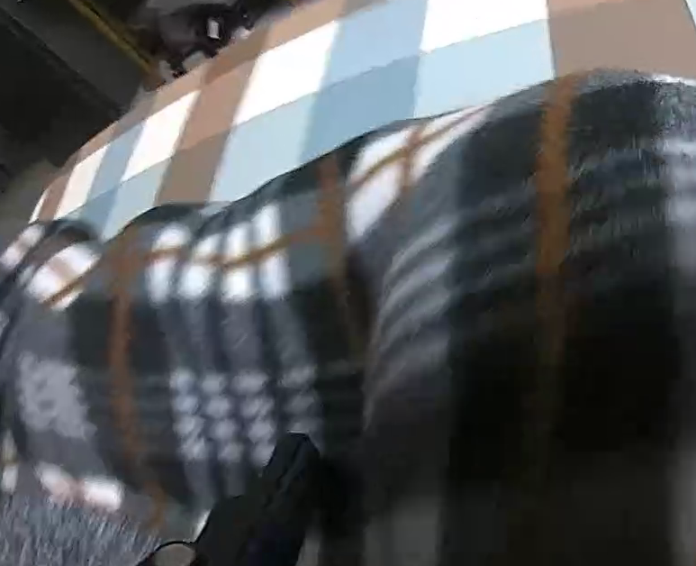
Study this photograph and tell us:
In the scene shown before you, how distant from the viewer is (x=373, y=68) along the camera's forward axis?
10.34 inches

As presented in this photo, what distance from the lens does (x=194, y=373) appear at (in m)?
0.139

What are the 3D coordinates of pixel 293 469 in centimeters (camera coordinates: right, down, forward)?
(-1.1, 3.5, 10.0)

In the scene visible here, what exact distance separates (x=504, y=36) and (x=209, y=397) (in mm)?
192

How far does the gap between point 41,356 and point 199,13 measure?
1.450 metres

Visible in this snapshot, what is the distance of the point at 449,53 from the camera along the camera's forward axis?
0.777ft

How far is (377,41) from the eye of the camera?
0.895 ft

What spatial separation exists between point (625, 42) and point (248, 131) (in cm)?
20.1

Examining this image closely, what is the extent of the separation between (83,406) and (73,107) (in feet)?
5.875

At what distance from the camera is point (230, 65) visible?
14.11 inches

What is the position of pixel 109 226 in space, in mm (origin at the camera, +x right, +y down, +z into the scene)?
(-166, -38, 356)

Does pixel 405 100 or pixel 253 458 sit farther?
pixel 405 100

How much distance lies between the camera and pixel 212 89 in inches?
13.93

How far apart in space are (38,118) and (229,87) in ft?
5.760

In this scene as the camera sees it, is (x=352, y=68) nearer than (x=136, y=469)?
No

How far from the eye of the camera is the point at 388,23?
0.275 metres

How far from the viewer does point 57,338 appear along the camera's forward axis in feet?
0.515

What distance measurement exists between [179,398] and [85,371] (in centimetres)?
3.7

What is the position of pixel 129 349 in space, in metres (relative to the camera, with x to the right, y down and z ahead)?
(-0.062, 0.018, 0.147)

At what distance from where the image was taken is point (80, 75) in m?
1.468
